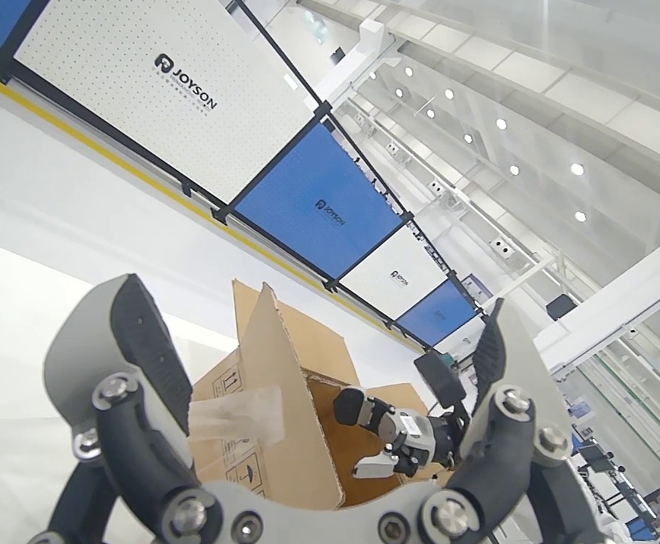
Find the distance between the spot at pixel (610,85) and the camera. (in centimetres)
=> 485.8 cm.
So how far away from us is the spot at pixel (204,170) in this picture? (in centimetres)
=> 243.1 cm.
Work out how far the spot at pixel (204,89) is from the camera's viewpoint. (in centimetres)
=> 210.9 cm.
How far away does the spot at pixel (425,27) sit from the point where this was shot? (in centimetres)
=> 629.1 cm.
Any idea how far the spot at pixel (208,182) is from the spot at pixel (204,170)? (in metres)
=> 0.100 m.
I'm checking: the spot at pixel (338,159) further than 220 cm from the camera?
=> Yes.
